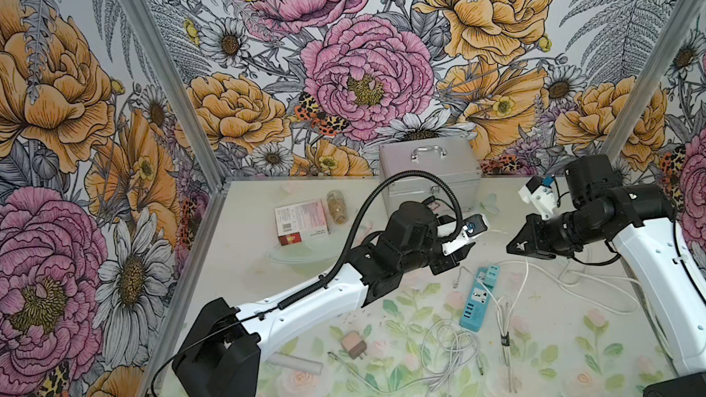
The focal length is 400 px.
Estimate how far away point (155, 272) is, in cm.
95.1
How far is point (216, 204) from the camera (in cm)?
122.5
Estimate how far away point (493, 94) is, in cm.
105.4
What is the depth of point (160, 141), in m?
0.976
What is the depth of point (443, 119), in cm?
111.0
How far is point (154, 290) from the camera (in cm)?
94.9
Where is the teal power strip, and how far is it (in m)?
(473, 318), 0.918 m
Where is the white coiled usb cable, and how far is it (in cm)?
(445, 349), 89.4 cm
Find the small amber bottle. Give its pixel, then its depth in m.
(338, 207), 1.134 m
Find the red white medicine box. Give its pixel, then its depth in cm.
(292, 221), 108.1 cm
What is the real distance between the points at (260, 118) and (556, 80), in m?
0.799
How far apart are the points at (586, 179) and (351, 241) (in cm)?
36.9
